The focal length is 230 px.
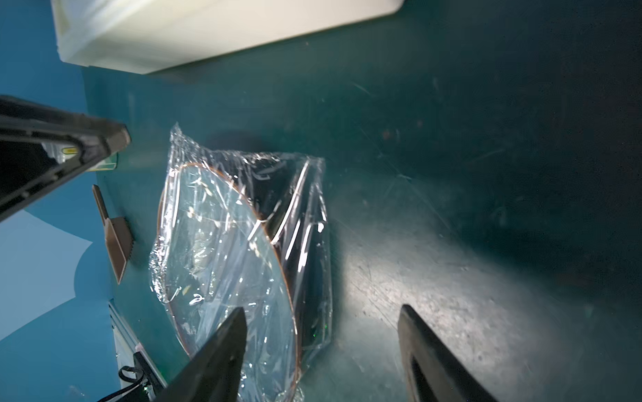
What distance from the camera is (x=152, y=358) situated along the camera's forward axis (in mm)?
442

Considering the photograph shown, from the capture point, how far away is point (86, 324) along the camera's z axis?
23.42 inches

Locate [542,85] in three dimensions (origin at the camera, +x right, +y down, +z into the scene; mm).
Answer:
(88, -42, 93)

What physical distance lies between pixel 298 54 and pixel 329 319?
6.90 inches

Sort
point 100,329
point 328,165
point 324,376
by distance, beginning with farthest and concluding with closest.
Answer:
point 100,329 → point 324,376 → point 328,165

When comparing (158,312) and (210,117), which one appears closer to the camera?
(210,117)

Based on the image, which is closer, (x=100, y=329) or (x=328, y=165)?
(x=328, y=165)

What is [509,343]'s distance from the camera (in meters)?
0.112

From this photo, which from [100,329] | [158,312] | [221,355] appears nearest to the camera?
[221,355]

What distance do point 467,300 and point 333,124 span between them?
0.117 m

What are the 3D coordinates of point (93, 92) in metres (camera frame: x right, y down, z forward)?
(-0.461, -0.204, 0.457)

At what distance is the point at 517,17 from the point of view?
94mm

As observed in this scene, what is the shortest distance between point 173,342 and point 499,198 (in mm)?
459

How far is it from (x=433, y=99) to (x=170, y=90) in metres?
0.285

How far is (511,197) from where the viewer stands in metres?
0.104

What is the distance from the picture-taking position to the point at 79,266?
22.16 inches

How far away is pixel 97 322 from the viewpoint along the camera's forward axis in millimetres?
611

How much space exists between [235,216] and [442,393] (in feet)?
0.469

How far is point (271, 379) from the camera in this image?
0.553 ft

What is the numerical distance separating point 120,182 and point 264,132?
1.298ft

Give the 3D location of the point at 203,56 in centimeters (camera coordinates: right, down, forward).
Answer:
(-10.5, -12.1, 20.5)

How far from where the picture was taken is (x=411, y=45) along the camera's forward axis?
0.385 feet

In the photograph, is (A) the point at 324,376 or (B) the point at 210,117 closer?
(A) the point at 324,376
